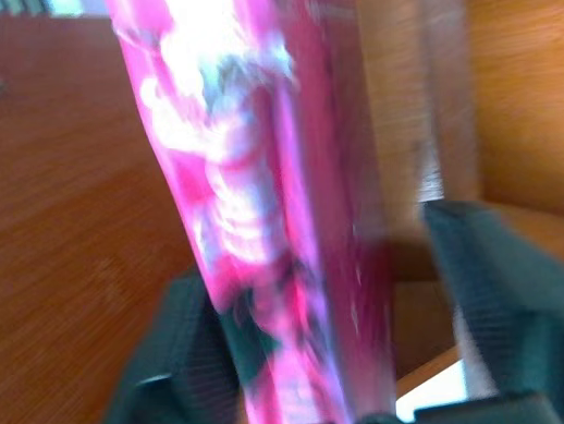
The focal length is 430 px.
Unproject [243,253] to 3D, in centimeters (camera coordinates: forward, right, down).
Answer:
(6.6, -0.6, 0.6)

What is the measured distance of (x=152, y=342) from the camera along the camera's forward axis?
70 mm

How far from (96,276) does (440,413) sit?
0.500 feet

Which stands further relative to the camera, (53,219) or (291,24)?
(53,219)

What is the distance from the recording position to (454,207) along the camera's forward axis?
0.09 metres

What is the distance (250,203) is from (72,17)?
127 millimetres

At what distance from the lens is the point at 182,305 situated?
7.4 centimetres

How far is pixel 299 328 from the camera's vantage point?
0.07 meters

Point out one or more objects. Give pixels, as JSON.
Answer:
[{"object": "book", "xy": [269, 176]}]

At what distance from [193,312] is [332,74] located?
0.06 metres

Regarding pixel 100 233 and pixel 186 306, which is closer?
pixel 186 306

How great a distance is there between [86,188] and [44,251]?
29mm

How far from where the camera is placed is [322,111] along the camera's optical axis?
7.9cm

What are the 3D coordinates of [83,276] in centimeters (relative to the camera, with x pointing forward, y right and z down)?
(16.8, -7.7, 2.5)

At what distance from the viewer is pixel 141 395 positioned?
0.07 m

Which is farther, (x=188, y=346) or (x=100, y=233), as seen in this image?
(x=100, y=233)

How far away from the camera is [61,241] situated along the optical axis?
0.16 m

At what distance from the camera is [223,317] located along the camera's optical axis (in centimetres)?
7.2
